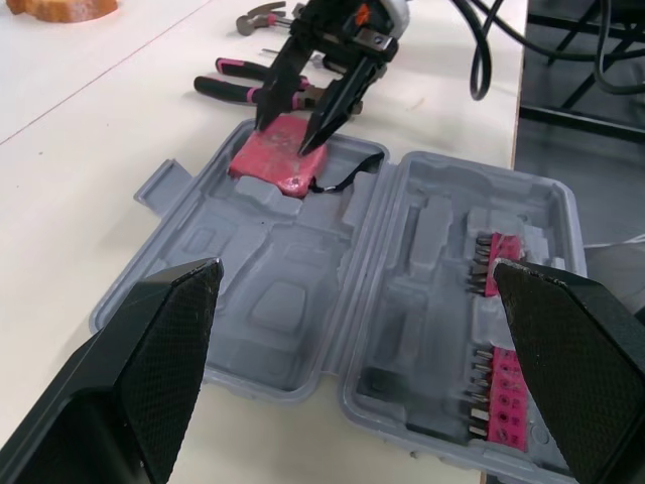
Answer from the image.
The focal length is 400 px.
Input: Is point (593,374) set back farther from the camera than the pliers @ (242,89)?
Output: No.
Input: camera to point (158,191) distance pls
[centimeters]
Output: Its depth is about 24.9 cm.
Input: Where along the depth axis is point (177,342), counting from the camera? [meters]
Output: About 0.073 m.
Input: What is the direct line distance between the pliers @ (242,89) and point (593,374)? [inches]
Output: Estimated: 13.6 in.
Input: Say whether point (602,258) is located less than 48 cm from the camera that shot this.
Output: Yes.
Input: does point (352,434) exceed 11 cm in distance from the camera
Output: Yes.
